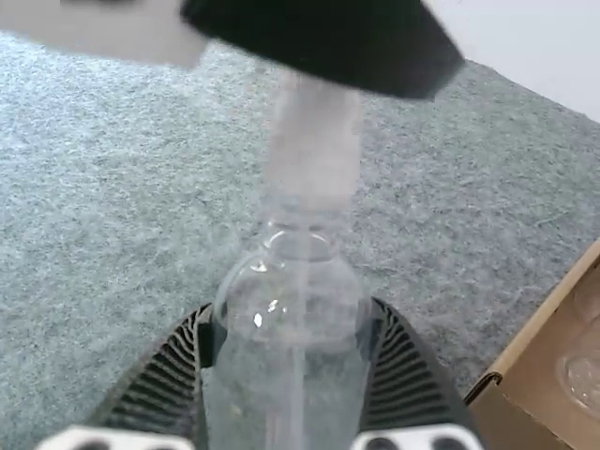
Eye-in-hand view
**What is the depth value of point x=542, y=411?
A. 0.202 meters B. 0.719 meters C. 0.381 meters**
A

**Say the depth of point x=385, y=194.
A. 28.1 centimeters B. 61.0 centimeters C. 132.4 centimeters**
A

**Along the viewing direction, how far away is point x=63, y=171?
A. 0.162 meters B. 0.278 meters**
B

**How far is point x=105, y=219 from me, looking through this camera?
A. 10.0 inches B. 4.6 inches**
A

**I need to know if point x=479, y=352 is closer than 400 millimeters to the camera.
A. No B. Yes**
B

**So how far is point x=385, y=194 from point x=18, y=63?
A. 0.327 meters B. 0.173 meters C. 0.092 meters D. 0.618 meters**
A

